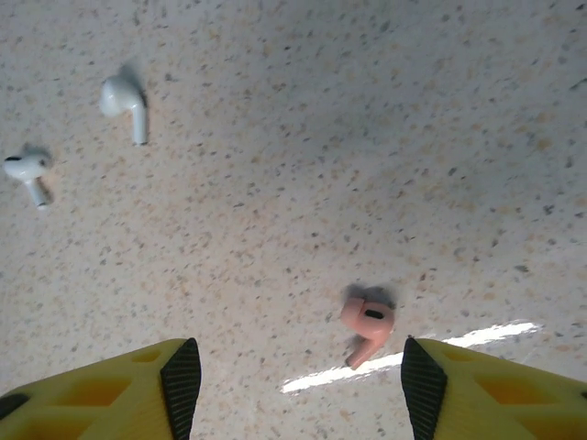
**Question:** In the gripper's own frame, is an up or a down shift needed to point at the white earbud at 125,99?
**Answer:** up

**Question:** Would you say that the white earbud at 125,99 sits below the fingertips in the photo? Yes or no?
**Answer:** no

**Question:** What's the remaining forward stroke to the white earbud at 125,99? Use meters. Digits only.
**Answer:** 0.106

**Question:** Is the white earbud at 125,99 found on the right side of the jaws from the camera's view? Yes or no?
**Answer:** no

